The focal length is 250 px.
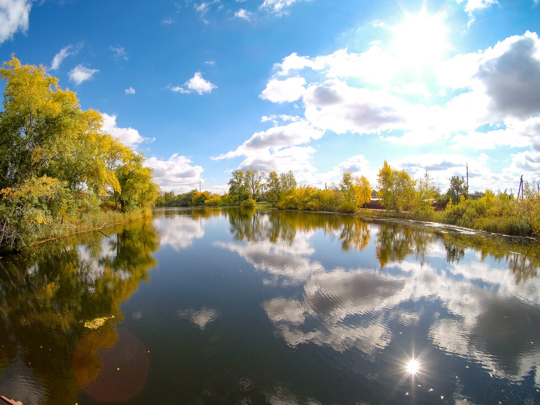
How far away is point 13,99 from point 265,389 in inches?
776

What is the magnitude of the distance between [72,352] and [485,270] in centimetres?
1609

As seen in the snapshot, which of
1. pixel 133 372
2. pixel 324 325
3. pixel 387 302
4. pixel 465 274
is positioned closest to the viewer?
pixel 133 372

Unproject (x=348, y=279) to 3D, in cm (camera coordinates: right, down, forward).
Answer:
(312, 315, 1044)

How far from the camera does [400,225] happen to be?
3146 cm

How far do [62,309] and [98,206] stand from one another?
57.2 feet

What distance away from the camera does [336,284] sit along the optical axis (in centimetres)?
983

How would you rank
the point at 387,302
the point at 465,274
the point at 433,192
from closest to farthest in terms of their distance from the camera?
the point at 387,302 → the point at 465,274 → the point at 433,192

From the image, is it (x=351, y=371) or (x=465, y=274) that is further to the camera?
(x=465, y=274)

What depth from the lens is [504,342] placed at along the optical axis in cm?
646

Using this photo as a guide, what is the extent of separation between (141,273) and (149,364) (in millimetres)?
6891

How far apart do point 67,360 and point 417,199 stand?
133 feet

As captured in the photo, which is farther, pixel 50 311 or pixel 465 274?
pixel 465 274

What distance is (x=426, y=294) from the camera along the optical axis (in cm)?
930

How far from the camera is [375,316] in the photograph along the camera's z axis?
24.4 ft

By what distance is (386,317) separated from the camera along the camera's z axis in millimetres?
7441

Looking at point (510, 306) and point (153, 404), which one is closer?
point (153, 404)

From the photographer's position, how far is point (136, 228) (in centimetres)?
2659

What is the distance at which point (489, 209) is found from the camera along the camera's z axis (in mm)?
25955

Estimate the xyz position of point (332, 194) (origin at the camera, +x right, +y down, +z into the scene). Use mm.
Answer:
(13093, -1554, 54619)

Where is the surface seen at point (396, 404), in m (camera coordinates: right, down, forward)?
(2.07, 3.36, 4.34)

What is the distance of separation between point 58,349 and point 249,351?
4403 mm

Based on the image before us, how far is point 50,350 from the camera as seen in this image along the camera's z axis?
17.2ft
